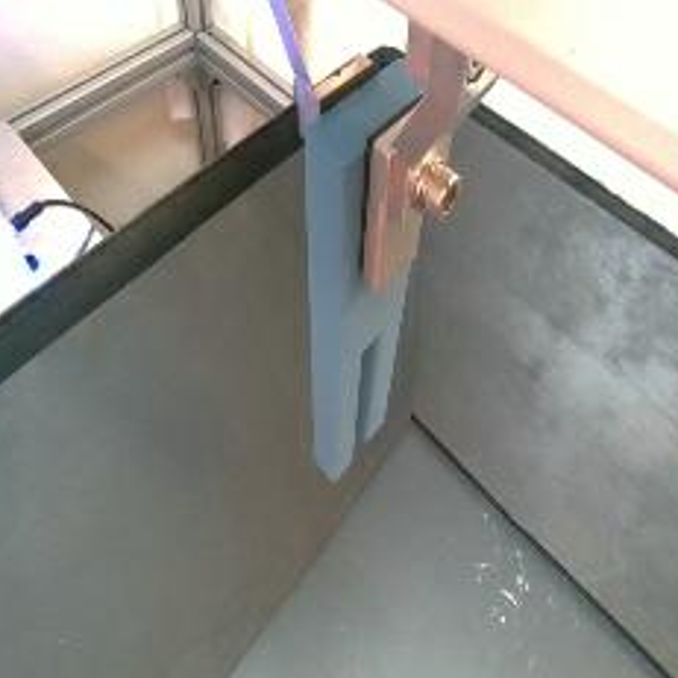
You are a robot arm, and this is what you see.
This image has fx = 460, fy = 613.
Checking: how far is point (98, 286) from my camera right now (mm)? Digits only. 312
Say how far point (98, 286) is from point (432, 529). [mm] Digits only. 298
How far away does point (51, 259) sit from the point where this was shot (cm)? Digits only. 45.6
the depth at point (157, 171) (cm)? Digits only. 85.5
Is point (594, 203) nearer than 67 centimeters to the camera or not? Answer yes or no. Yes.
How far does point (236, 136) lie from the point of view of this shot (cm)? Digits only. 84.2
